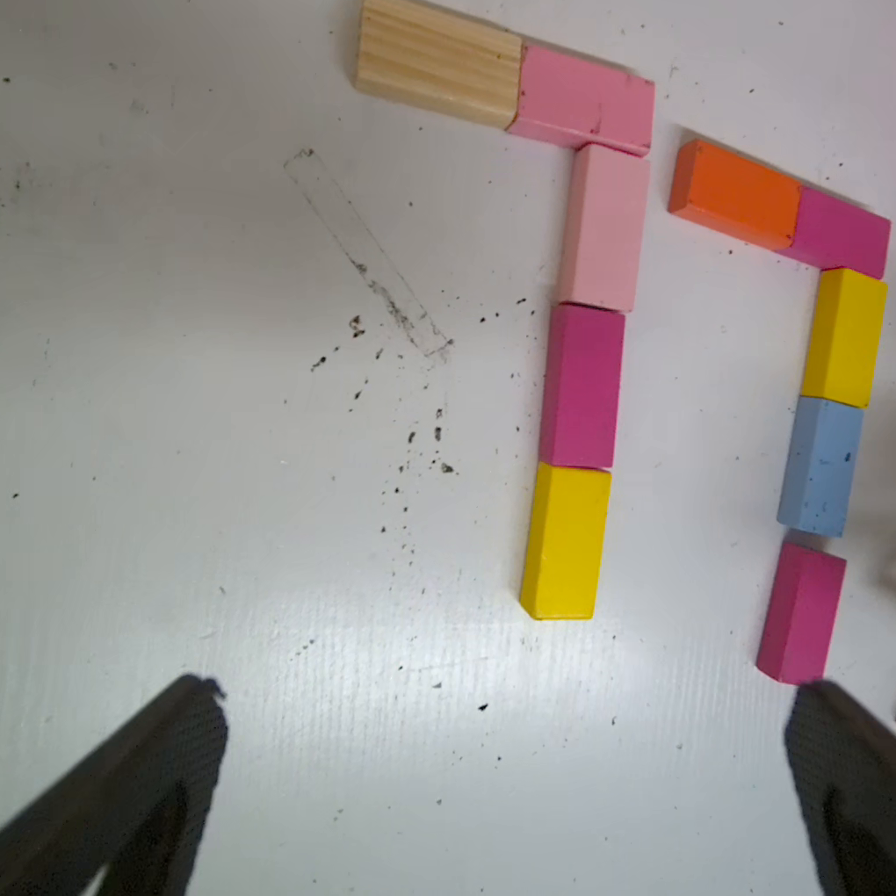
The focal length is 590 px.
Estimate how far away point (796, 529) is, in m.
0.281
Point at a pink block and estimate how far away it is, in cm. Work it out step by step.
Location: (585, 104)
Opposite edges: (520, 88), (652, 121)
Apparent span = √((652 - 520)² + (121 - 88)²) = 136 px
True span ≈ 5.8 cm
Distance from the camera = focal length × true span / apparent span = 590 × 5.8 / 136 = 25.2 cm
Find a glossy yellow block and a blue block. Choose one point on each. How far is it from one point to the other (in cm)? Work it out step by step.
Glossy yellow block: at (574, 492), depth ≈ 23.8 cm
Blue block: at (825, 422), depth ≈ 28.3 cm
Difference in the image plane ≈ 12.8 cm
Depth difference = 28.3 - 23.8 = 4.5 cm
Total distance = √(difference in the image plane² + depth difference²) = √(12.8² + 4.5²) = 13.6 cm
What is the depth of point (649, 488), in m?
0.266
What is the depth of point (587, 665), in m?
0.257
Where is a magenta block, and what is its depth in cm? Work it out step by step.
Location: (585, 335)
Opposite edges: (545, 383), (619, 389)
Apparent span = √((619 - 545)² + (389 - 383)²) = 74 px
True span ≈ 3.1 cm
Distance from the camera = focal length × true span / apparent span = 590 × 3.1 / 74 = 24.7 cm
